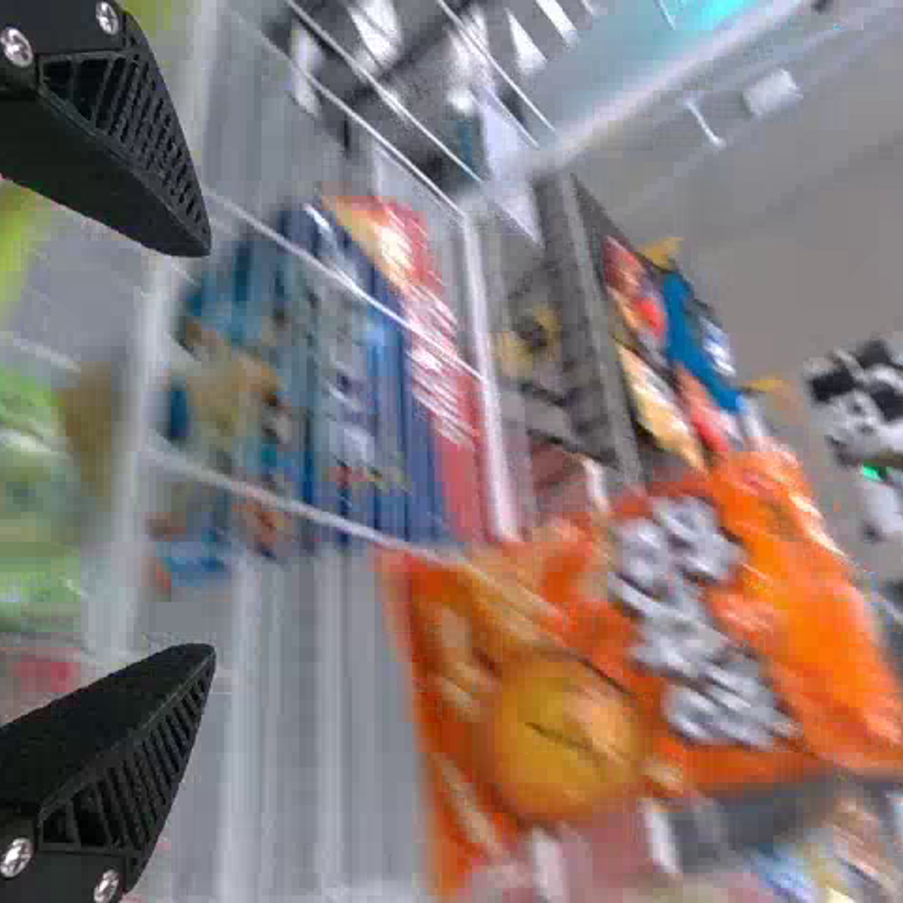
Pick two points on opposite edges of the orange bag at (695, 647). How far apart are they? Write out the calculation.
Real size ≈ 21.4 cm
Edges: (416, 722), (863, 603)
Apparent size = √((863 - 416)² + (722 - 603)²) = 463 px
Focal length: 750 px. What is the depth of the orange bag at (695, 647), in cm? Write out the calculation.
Distance from the camera = focal length × real size / apparent size = 750 × 21.4 / 463 = 34.7 cm
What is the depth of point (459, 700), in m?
0.340
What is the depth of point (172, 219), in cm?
13.7
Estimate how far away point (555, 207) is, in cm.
151.2
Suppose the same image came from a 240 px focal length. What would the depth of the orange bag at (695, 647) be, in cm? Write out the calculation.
Distance from the camera = focal length × real size / apparent size = 240 × 21.4 / 463 = 11.1 cm
